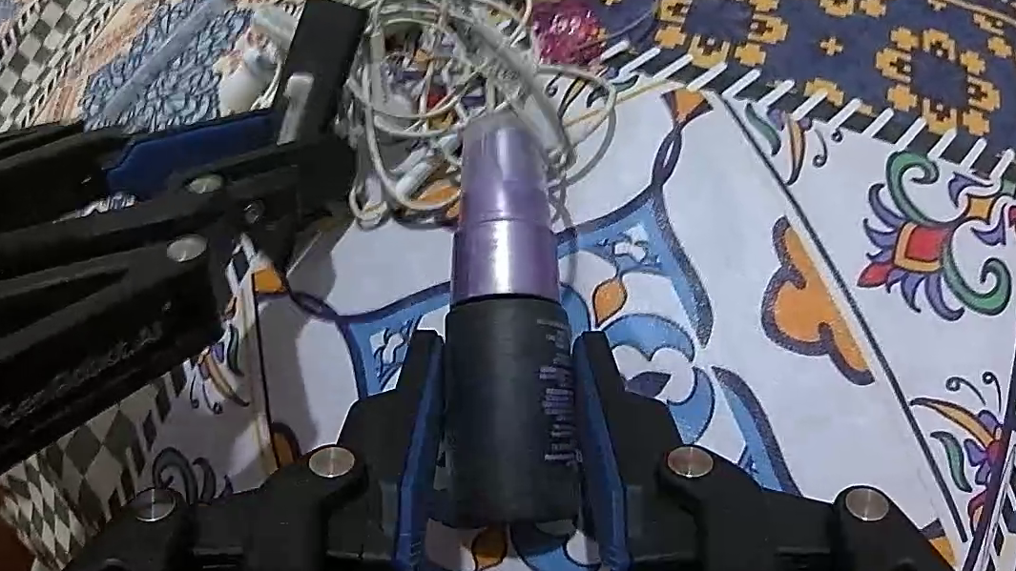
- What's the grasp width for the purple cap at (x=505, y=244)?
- Around 1.9 centimetres.
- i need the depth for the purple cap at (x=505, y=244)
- Around 11.8 centimetres.
